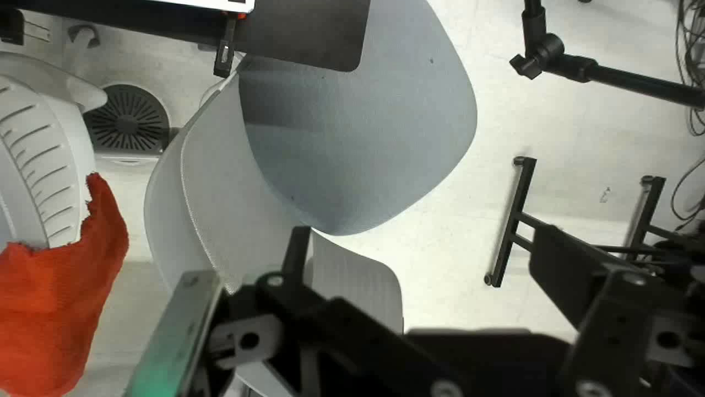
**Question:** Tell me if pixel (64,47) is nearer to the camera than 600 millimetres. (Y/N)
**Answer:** N

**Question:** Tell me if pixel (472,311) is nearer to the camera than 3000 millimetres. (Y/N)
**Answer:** Y

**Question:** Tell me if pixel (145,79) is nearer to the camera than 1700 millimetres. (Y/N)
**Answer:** Y

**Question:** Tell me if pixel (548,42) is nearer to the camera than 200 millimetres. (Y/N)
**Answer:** N

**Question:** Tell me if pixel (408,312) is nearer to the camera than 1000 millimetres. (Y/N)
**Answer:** N

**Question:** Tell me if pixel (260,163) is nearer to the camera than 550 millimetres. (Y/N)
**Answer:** N

